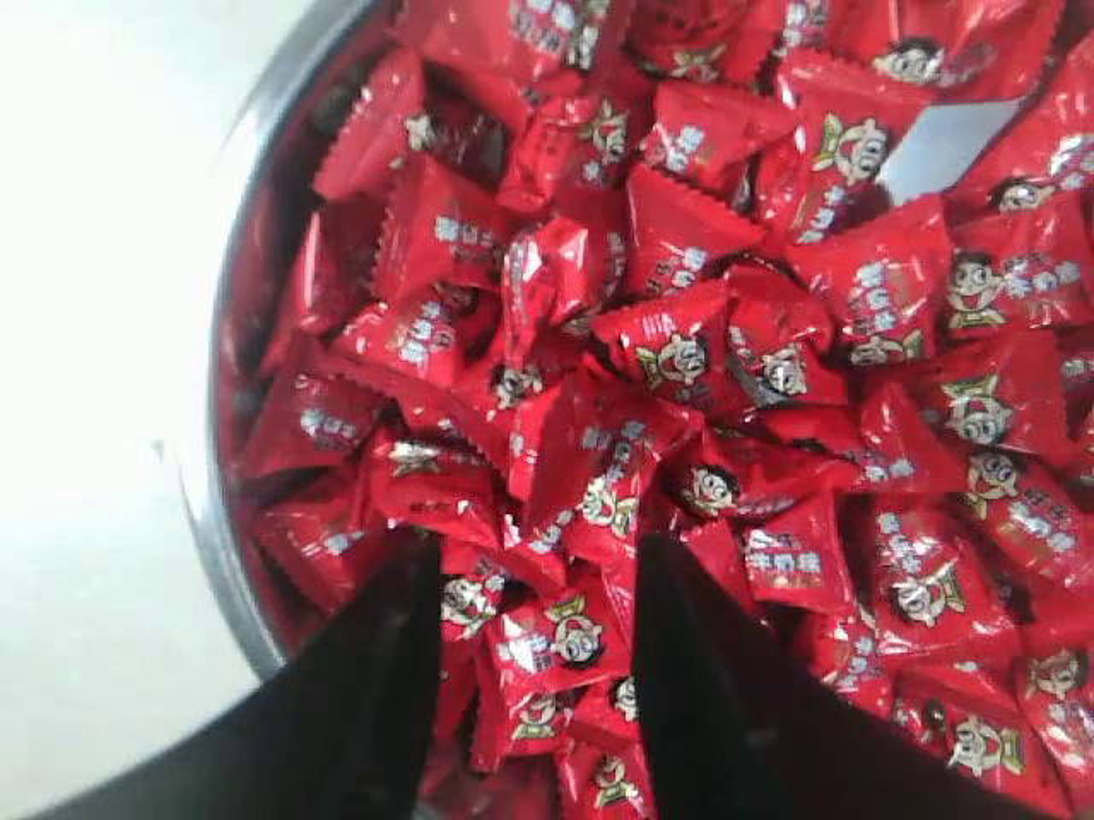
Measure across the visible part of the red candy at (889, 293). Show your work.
Physical size ~ 3.0 cm
Edge pixels: (863, 226), (915, 358)
Size in pixels = sqrt((915 - 863)**2 + (358 - 226)**2) = 142 px
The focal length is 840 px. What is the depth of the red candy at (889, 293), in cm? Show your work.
Depth = focal length * physical size / size in pixels = 840 * 3.0 / 142 = 17.7 cm
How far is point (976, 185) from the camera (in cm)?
17.6
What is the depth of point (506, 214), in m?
0.169
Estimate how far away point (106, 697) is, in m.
0.235
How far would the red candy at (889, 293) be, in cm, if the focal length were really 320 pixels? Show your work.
Depth = focal length * physical size / size in pixels = 320 * 3.0 / 142 = 6.8 cm
